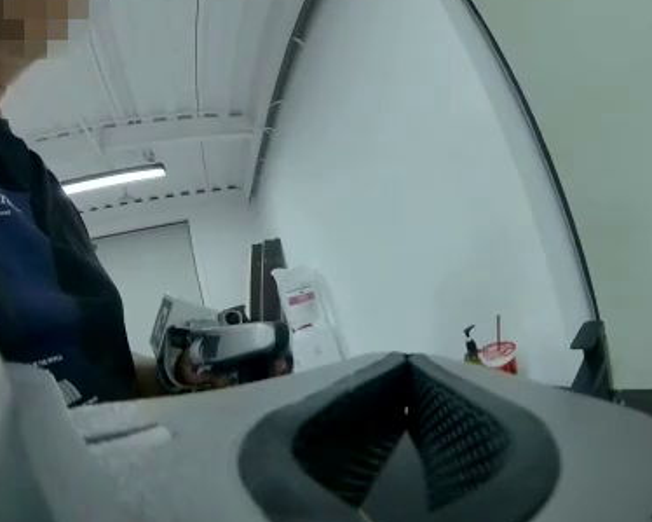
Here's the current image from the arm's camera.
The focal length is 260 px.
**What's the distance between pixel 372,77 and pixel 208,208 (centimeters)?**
344.1 centimeters

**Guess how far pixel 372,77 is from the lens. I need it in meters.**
0.866 meters

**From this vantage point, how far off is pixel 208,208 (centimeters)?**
378.3 centimeters

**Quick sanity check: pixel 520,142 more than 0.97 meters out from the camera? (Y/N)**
N

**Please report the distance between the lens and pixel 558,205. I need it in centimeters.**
50.5 centimeters

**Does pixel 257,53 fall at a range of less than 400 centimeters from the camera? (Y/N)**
Y

